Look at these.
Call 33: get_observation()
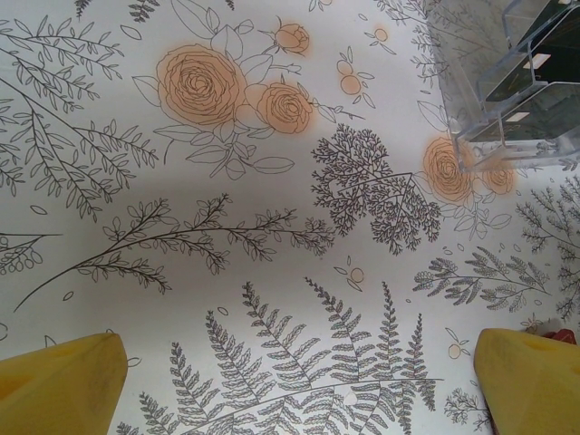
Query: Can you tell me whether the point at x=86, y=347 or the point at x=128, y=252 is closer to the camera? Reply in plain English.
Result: The point at x=86, y=347 is closer to the camera.
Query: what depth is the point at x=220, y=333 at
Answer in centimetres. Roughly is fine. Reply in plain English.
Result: Around 15cm.
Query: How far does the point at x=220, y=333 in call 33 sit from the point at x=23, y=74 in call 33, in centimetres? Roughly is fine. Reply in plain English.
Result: ~13cm
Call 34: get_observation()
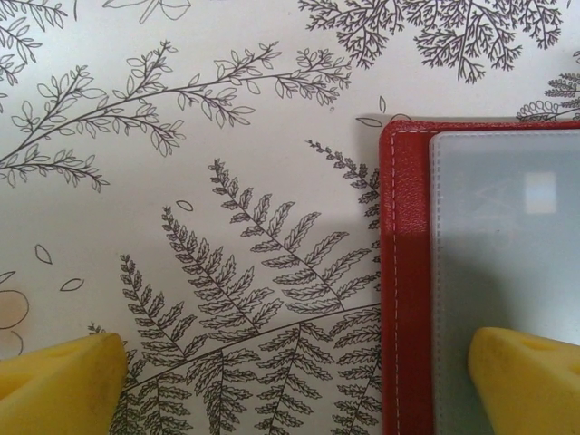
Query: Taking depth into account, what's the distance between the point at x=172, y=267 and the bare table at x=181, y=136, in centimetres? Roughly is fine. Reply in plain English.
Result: About 4cm apart.
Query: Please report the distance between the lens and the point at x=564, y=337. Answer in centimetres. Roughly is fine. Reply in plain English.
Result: It's about 10cm away.
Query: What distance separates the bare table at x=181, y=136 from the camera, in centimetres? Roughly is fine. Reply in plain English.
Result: 10cm, roughly.
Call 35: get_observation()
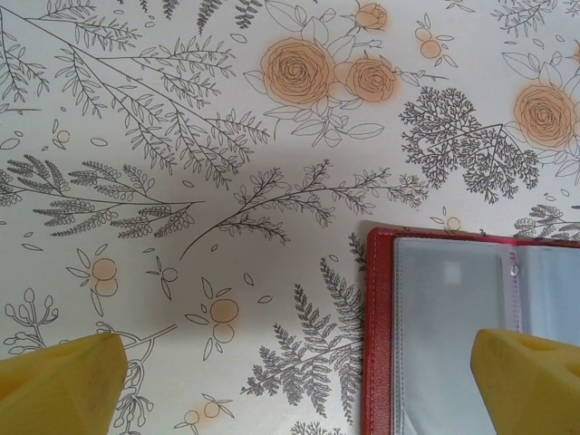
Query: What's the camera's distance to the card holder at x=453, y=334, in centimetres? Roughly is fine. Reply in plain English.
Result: Its depth is about 17cm.
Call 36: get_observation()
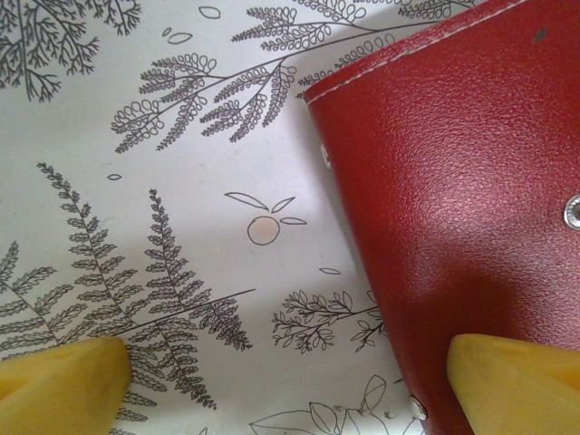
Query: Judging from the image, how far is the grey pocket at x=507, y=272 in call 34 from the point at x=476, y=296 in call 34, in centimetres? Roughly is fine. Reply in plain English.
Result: About 1cm.
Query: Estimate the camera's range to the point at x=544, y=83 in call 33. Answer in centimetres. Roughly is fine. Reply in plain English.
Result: The point at x=544, y=83 in call 33 sits about 17cm away.
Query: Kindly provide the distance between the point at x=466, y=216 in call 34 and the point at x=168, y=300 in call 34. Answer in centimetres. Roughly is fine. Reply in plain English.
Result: It's about 9cm.
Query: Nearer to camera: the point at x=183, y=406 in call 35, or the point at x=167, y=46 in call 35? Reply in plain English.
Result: The point at x=183, y=406 in call 35 is closer to the camera.
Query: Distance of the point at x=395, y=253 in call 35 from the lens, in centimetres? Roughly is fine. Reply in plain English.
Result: 17cm or so.
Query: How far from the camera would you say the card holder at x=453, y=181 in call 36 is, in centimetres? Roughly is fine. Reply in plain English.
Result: Its depth is about 8cm.
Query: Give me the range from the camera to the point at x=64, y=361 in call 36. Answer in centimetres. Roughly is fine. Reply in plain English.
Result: Its depth is about 7cm.
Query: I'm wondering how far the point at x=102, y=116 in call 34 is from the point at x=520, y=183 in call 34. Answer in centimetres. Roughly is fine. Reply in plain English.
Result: roughly 12cm
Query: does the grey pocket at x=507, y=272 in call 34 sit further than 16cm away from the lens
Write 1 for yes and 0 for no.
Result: 0
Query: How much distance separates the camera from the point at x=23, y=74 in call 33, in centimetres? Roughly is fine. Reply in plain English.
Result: 13cm, roughly.
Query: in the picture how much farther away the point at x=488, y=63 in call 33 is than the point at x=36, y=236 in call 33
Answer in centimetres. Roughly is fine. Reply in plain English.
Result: Something like 11cm.
